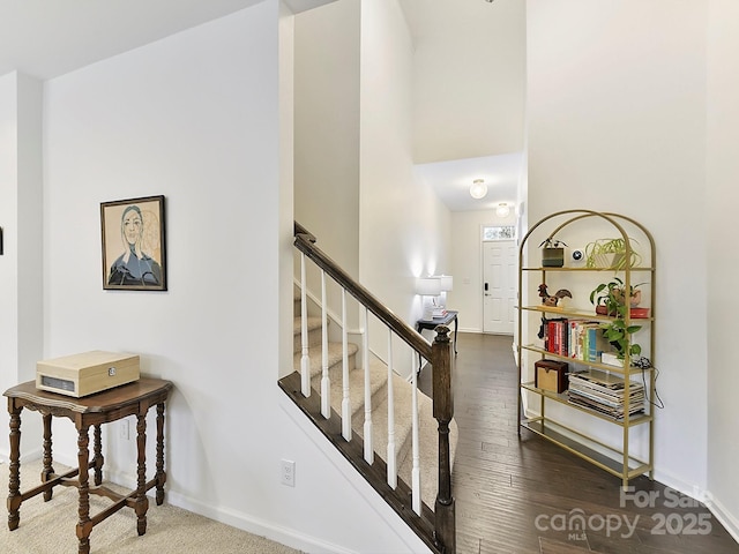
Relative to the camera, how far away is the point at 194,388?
6.04 ft

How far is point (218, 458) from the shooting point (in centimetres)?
179

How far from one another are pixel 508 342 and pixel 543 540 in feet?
16.1

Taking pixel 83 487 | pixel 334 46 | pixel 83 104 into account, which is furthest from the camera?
pixel 334 46

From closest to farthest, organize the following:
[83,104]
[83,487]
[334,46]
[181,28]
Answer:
[83,487]
[181,28]
[83,104]
[334,46]

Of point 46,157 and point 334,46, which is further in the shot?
point 334,46

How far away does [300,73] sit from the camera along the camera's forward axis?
9.23ft

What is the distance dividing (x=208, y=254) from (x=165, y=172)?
0.55 meters

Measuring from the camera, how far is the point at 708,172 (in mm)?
2012

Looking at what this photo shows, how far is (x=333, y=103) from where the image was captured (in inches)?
106

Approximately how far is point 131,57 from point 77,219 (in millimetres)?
1050

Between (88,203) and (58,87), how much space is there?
85cm

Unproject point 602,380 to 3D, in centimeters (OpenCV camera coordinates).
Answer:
(160, 71, 235)

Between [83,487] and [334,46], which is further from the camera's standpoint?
[334,46]

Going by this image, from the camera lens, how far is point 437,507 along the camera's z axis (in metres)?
1.39

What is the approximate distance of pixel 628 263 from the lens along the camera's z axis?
2.09 m

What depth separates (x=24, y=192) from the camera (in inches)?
88.4

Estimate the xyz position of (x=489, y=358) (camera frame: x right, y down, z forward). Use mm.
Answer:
(1782, 1214, 5094)

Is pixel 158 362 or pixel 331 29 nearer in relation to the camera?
pixel 158 362

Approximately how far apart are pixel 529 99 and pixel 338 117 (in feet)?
5.23

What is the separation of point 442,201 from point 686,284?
443 centimetres

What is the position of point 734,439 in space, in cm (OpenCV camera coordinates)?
(189, 84, 177)

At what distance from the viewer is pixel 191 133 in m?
1.84
